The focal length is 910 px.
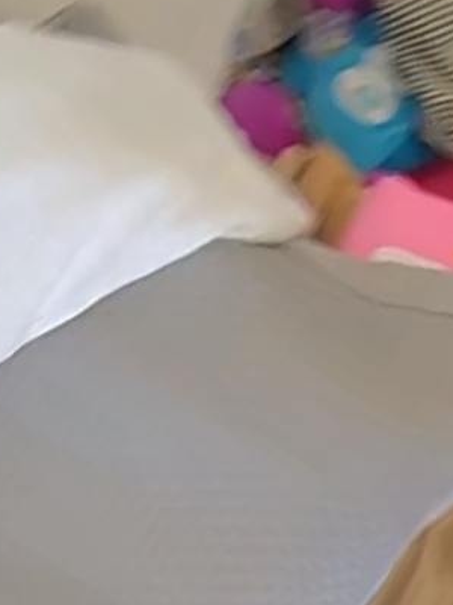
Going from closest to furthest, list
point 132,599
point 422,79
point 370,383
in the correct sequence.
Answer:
point 132,599, point 370,383, point 422,79

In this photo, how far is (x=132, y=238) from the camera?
1.633ft

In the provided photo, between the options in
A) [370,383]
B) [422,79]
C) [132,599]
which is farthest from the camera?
[422,79]

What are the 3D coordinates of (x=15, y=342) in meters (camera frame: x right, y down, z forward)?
(-0.112, 0.021, 0.487)

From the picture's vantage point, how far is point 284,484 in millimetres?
503

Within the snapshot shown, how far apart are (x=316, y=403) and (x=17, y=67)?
0.26m

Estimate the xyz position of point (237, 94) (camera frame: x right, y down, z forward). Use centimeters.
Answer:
(1.4, -25.5, 111.6)

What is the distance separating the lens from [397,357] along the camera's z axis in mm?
568

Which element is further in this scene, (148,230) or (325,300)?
(325,300)

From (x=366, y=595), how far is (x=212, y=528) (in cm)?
9.7

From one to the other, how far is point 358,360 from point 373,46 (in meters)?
0.66

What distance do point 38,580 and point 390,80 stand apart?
788 mm

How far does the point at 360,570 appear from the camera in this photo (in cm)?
50.8

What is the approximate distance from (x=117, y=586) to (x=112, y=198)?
20.8 centimetres

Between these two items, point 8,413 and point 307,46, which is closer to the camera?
point 8,413

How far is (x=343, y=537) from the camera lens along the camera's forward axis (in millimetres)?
503

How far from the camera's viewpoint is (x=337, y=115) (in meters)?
1.08

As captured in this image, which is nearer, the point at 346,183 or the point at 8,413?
the point at 8,413

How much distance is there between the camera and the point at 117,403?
1.658 feet

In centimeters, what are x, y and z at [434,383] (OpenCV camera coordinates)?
(13.0, 5.0, 56.8)

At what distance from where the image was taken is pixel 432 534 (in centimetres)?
60.5

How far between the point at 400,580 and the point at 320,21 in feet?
2.44

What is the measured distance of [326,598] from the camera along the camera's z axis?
1.659 feet
